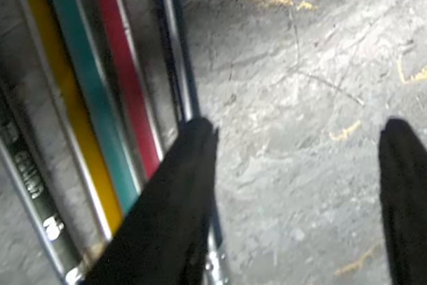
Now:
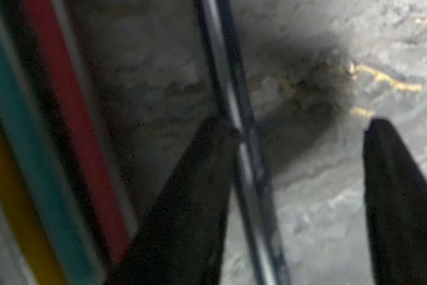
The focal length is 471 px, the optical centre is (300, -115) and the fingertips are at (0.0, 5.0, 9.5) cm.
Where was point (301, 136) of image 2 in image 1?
[264, 23]
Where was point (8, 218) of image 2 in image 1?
[53, 72]
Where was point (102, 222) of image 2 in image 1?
[122, 87]
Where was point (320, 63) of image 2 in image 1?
out of view
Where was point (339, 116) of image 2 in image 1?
[291, 8]
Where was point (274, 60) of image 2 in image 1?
out of view
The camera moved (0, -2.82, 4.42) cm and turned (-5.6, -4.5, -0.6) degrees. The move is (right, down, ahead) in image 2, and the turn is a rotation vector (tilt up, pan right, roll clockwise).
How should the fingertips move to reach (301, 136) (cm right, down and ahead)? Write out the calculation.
Match in image 1: (264, 23)
Lens distortion: small
Corrected for the turn = (264, 23) rotated by (5.6, 4.5, 0.6) degrees = (300, -26)
Disparity in y = -26 - 136 = -162 px
Pixels from centre = -26 - (-115) = 89 px
Depth = (focal length × move down - pixels from centre × move ahead) / disparity = (471 × (-2.82) - 89 × 4.42) / (-162) = (-1328.22 - 393.38) / (-162) = -1721.6 / (-162) = 10.6 cm
Right of the camera ≈ 0.0 cm
Down from the camera ≈ 5.3 cm
From the fingertips = (right, down, depth) - fingertips = (0.0, 5.3, 10.6) - (0.0, 5.0, 9.5) = (0.0, 0.3, 1.1) cm
Between the fingers? maybe
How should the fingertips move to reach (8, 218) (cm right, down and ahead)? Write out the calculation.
Match in image 1: (53, 72)
Lens distortion: small
Corrected for the turn = (53, 72) rotated by (5.6, 4.5, 0.6) degrees = (104, 13)
Disparity in y = 13 - 218 = -205 px
Pixels from centre = 13 - (-115) = 128 px
Depth = (focal length × move down - pixels from centre × move ahead) / disparity = (471 × (-2.82) - 128 × 4.42) / (-205) = (-1328.22 - 565.76) / (-205) = -1893.98 / (-205) = 9.2 cm
Right of the camera ≈ -5.8 cm
Down from the camera ≈ 6.2 cm
From the fingertips = (right, down, depth) - fingertips = (-5.8, 6.2, 9.2) - (0.0, 5.0, 9.5) = (-5.8, 1.2, -0.3) cm
Between the fingers? no
